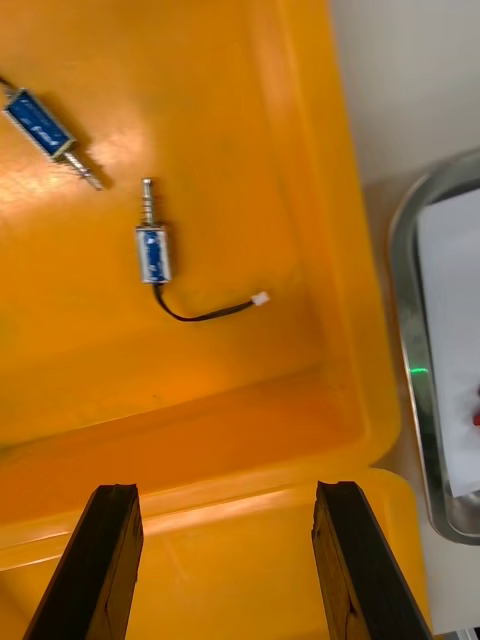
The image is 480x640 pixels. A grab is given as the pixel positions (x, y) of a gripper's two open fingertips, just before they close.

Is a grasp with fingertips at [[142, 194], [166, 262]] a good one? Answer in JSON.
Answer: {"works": false, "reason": "too_narrow"}

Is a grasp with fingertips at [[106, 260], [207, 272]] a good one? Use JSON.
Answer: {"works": true}

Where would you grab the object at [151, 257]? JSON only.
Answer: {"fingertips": [[119, 230], [190, 227]]}

